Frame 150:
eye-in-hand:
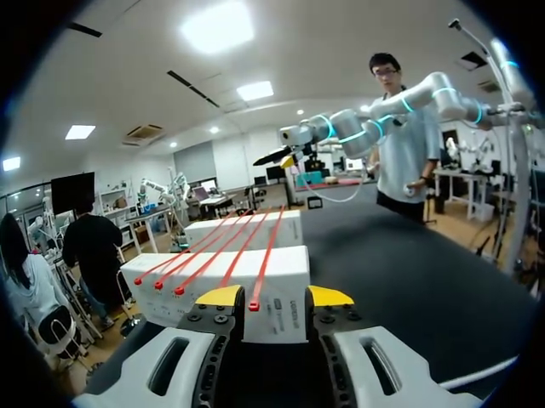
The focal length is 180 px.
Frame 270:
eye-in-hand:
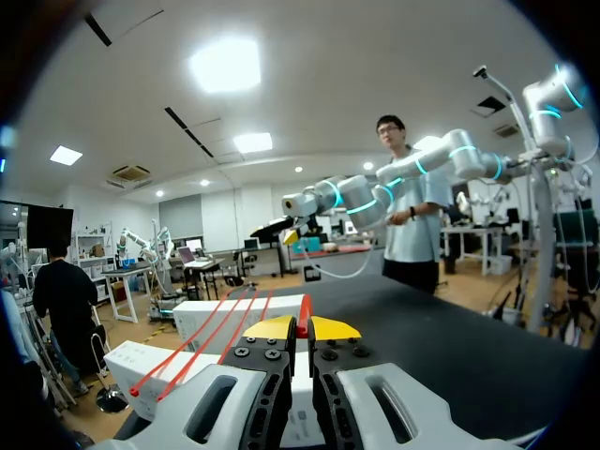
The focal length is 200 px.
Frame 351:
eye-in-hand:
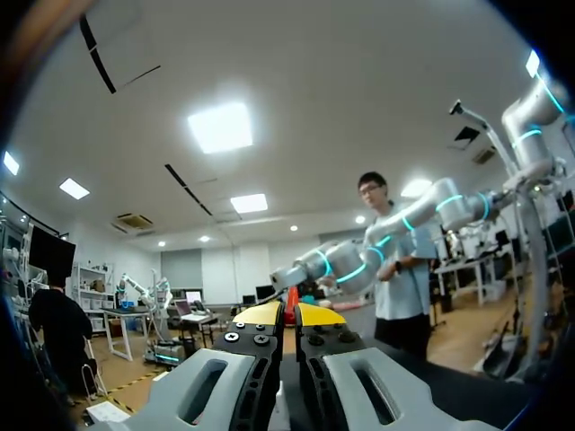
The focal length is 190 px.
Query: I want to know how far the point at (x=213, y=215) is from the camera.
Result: It's roughly 361 centimetres from the lens.
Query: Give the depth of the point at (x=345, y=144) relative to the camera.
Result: Around 228 centimetres.
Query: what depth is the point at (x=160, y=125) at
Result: The camera is 141 centimetres from the point at (x=160, y=125).
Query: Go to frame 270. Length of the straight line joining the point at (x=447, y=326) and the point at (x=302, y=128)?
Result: roughly 323 centimetres
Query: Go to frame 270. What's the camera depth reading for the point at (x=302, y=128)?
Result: The camera is 292 centimetres from the point at (x=302, y=128).
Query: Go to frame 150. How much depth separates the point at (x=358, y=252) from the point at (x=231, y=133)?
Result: By about 452 centimetres.
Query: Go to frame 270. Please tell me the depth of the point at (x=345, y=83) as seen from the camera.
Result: The depth is 182 centimetres.
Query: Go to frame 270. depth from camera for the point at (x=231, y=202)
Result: About 515 centimetres from the camera.
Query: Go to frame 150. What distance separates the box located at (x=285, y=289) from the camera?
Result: Roughly 16 centimetres from the viewpoint.
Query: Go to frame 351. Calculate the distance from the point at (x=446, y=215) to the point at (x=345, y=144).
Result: Approximately 205 centimetres.
